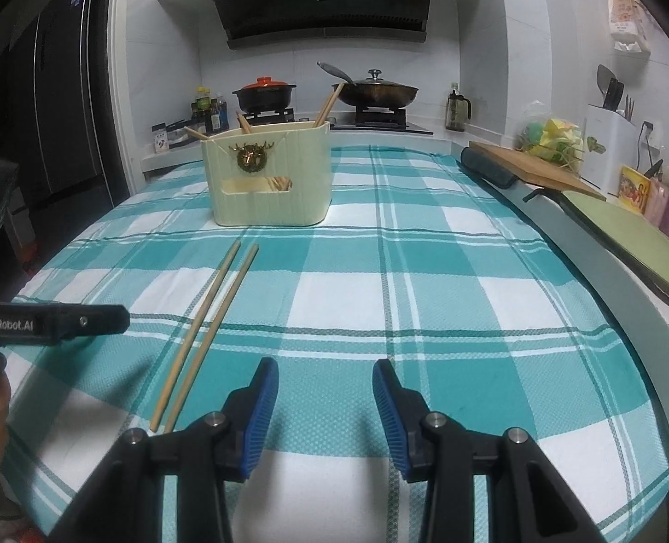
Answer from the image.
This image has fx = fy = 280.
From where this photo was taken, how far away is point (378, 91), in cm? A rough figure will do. 80 cm
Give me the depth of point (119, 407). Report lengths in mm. 138 mm
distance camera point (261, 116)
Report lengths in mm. 954 mm
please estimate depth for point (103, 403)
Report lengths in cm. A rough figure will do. 14 cm
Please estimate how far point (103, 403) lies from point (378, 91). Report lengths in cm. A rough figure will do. 101 cm
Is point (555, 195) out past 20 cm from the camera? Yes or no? yes
